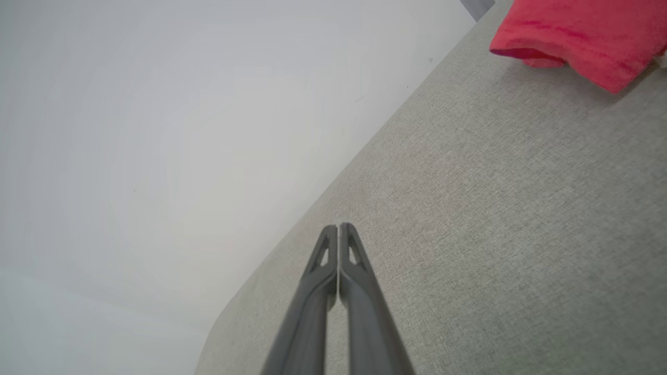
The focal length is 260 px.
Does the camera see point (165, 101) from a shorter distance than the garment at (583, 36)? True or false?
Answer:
false
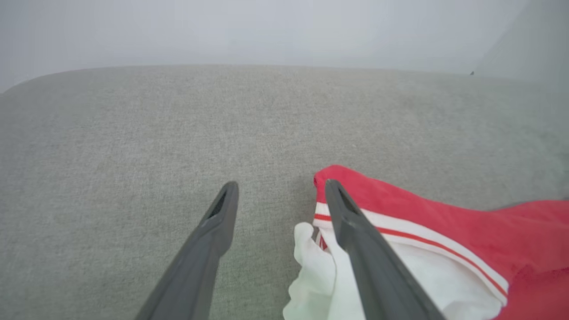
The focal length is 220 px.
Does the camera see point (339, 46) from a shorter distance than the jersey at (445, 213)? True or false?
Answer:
false
